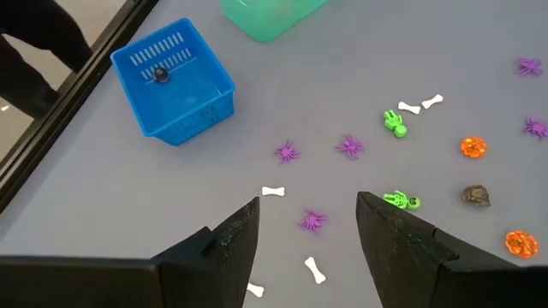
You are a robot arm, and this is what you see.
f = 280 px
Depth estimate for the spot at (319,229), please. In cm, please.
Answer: It's roughly 28.8cm from the lens.
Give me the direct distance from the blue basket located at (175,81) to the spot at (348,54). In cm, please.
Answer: approx 24.6cm
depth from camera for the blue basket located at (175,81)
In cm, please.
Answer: Looks like 39.7cm.
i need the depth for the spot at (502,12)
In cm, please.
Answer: That's 38.2cm.
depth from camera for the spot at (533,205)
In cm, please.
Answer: 27.3cm from the camera.
